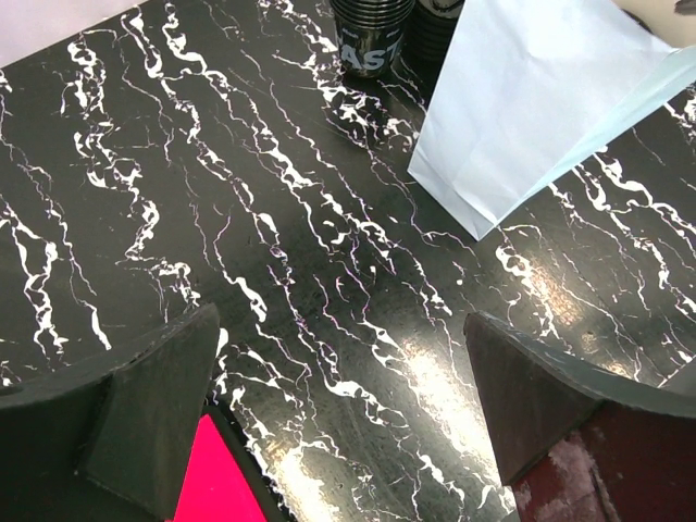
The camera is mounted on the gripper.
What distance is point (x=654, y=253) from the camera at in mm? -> 455
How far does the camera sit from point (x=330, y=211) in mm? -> 458
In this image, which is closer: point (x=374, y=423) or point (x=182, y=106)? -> point (x=374, y=423)
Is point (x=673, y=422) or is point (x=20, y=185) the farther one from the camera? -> point (x=20, y=185)
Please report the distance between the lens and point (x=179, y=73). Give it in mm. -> 500
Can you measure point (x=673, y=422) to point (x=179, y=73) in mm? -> 565
